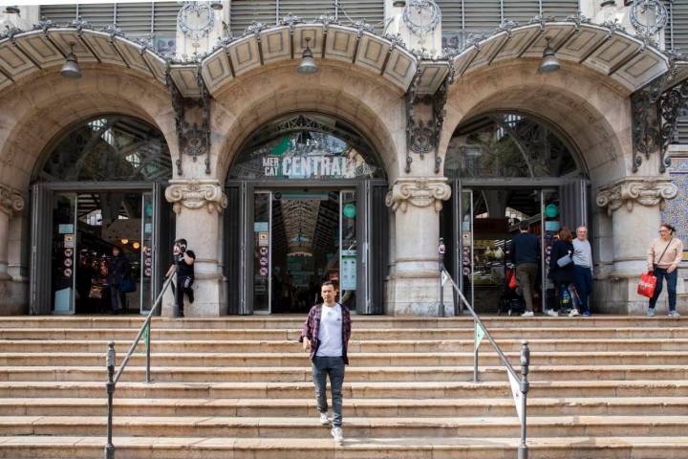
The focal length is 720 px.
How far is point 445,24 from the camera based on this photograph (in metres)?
14.7

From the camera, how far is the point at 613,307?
14.0 meters

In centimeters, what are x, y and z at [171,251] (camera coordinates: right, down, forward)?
(-355, 44, 1494)

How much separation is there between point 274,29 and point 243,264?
4.89 metres

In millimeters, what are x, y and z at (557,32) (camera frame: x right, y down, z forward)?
(3739, -3437, 12688)

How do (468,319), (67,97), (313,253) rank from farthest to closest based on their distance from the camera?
(313,253) > (67,97) > (468,319)

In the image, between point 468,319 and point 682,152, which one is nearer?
point 468,319

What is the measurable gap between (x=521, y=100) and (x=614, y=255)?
143 inches

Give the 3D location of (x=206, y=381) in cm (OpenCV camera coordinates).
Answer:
(-181, 200, 959)

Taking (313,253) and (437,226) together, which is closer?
(437,226)

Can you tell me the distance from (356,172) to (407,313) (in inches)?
141

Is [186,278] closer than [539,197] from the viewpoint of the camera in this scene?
Yes

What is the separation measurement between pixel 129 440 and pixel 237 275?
6.78 meters

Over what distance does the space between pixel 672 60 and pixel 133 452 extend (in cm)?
1045

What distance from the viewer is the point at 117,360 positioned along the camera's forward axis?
33.6 feet

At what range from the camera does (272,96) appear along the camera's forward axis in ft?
46.1

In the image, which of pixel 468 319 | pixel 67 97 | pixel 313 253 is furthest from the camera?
pixel 313 253

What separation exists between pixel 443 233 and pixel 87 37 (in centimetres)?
783

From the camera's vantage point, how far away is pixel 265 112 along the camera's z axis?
578 inches

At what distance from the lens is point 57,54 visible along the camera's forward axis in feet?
43.0

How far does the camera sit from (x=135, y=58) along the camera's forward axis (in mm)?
12922

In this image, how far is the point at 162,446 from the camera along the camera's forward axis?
25.7 ft

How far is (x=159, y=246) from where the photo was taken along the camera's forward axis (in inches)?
577
